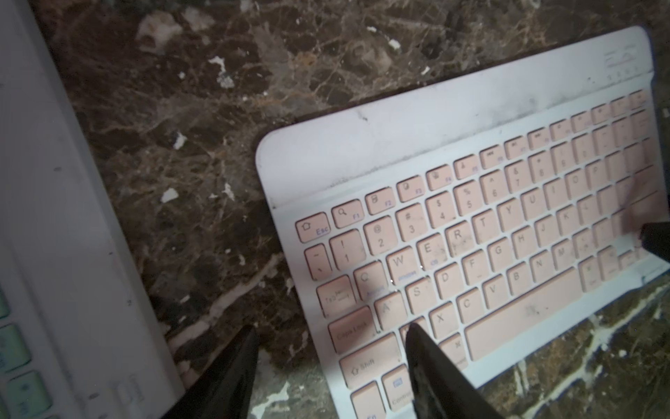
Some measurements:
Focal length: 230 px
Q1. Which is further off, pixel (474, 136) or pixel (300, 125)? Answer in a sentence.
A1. My answer is pixel (474, 136).

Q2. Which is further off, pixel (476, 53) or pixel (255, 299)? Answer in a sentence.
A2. My answer is pixel (476, 53).

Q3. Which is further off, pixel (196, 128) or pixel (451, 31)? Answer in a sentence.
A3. My answer is pixel (451, 31).

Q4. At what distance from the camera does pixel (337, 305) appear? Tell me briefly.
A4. Around 11.0 cm.

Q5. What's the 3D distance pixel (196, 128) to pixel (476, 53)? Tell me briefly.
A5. 14.2 cm

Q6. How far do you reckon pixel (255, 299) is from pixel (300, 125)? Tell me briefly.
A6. About 7.3 cm apart.

